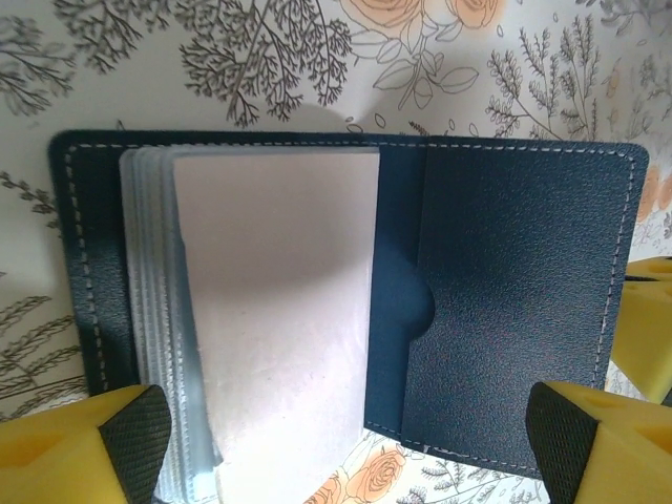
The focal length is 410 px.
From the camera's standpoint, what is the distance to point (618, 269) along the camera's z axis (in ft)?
0.370

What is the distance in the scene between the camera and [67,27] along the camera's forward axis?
80 millimetres

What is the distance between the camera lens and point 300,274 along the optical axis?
101 mm

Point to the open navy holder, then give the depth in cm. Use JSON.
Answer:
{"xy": [515, 284], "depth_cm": 11.8}

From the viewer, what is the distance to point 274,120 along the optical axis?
110mm

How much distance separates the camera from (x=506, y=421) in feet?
0.416

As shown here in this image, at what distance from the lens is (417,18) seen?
0.422 feet

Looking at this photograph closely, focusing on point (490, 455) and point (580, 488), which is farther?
point (490, 455)

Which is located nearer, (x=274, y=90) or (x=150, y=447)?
(x=150, y=447)

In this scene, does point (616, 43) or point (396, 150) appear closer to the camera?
point (396, 150)

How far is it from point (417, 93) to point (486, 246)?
57 mm

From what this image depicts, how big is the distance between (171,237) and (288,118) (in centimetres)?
5.0

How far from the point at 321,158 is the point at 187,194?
0.035 meters

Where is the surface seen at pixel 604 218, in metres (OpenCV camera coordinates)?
(0.072, -0.009, 0.111)

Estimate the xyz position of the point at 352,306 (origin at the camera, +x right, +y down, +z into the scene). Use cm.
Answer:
(0.4, 1.6, 11.9)

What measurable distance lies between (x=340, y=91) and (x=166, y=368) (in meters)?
0.088

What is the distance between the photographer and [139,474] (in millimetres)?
81

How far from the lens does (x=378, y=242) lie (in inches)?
4.94
